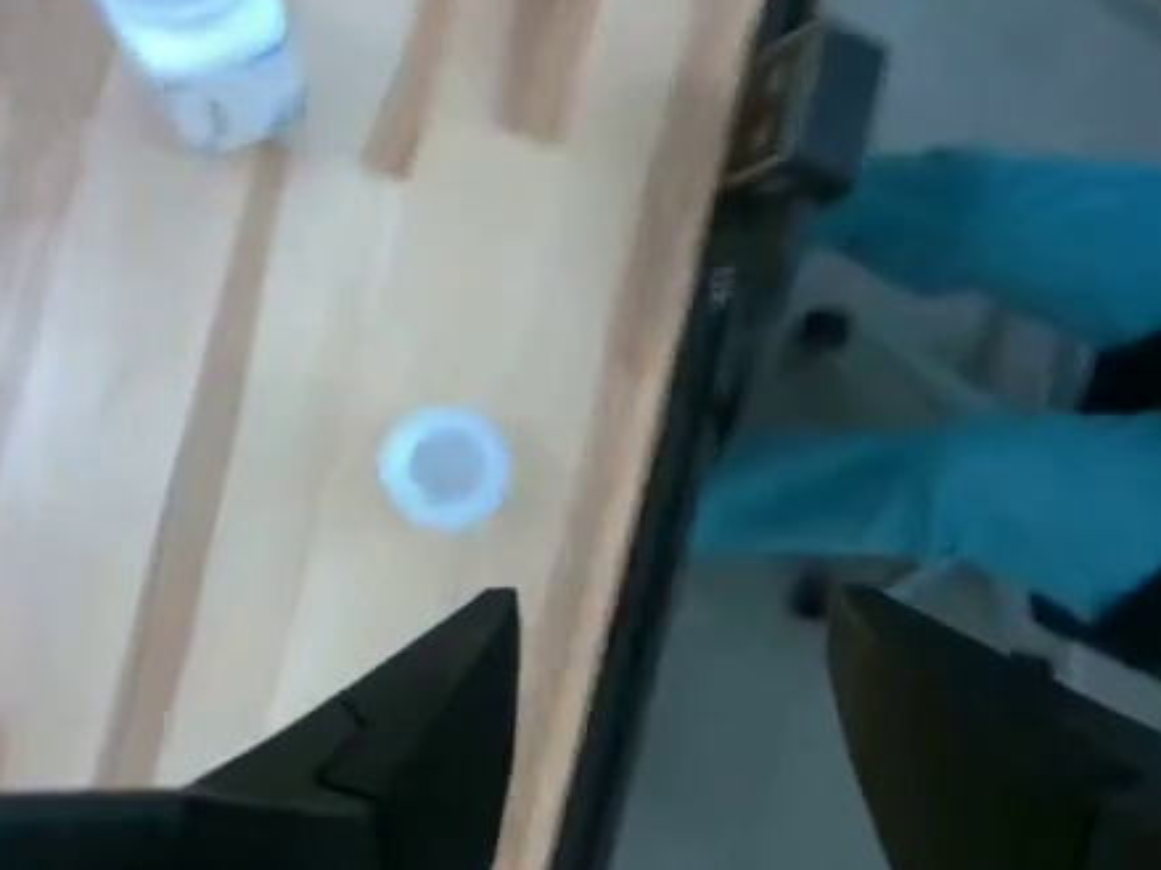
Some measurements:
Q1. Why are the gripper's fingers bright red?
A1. They're black, not red.

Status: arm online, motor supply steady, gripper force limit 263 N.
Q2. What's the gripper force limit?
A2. The gripper force limit is 263 N.

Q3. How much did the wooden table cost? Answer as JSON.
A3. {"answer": "can't tell from the photo"}

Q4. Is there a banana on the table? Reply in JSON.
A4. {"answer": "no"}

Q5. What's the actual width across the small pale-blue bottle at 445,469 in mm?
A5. About 41 millimetres.

